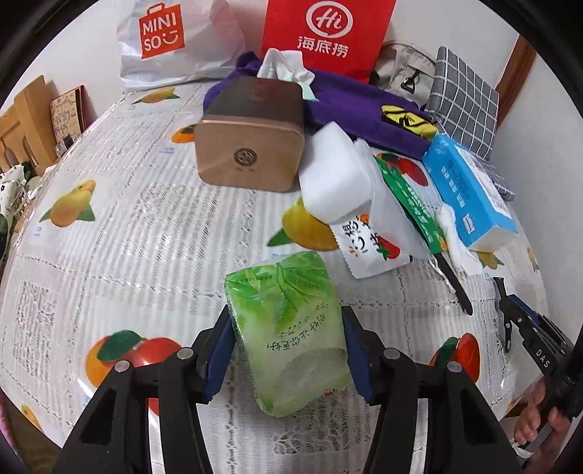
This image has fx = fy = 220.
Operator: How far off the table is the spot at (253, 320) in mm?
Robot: 34 mm.
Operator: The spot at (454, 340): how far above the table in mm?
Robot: 0 mm.
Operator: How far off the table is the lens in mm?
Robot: 137 mm.
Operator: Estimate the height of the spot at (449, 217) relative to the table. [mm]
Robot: 16 mm.
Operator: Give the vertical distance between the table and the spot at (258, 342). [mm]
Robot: 33 mm.
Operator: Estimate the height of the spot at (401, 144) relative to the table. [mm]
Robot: 18 mm.
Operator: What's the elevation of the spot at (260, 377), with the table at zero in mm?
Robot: 31 mm.
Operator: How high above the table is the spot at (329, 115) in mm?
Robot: 29 mm.
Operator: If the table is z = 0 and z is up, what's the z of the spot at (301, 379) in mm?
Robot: 31 mm.
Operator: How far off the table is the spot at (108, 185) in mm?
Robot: 0 mm.
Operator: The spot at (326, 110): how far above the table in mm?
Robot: 34 mm.
